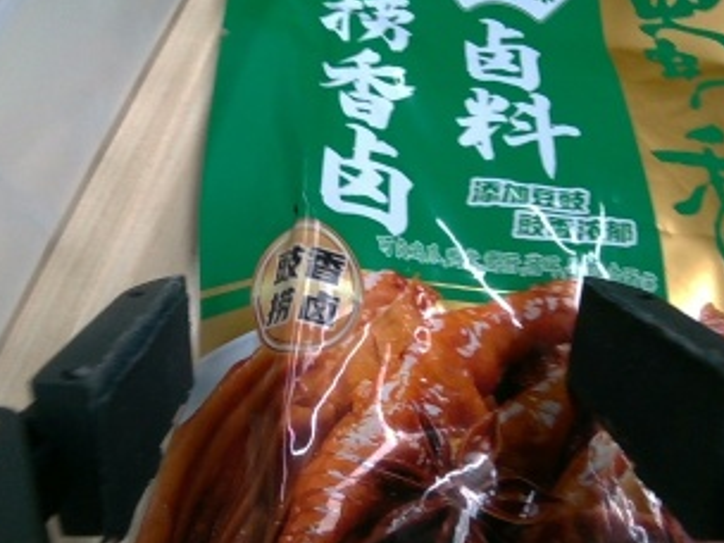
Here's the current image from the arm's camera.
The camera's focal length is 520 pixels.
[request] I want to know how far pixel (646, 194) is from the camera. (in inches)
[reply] 4.8 inches
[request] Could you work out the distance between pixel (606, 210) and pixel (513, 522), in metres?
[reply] 0.071 metres
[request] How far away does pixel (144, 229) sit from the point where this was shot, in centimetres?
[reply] 11.6 centimetres
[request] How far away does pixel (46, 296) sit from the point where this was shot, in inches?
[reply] 4.2 inches
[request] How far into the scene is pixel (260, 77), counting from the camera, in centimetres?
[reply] 12.4 centimetres
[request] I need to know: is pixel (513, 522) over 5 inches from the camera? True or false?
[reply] false
